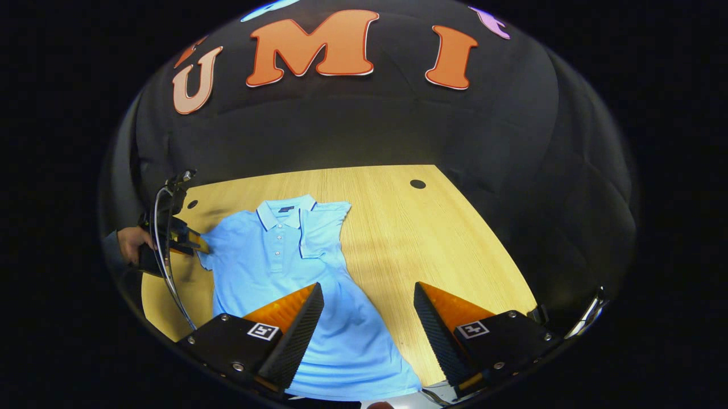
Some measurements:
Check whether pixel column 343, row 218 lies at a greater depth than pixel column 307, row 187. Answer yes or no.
no
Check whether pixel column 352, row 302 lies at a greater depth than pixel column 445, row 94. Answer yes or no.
no
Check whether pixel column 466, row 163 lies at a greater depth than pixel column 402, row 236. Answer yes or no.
yes
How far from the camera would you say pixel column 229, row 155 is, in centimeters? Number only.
48.0
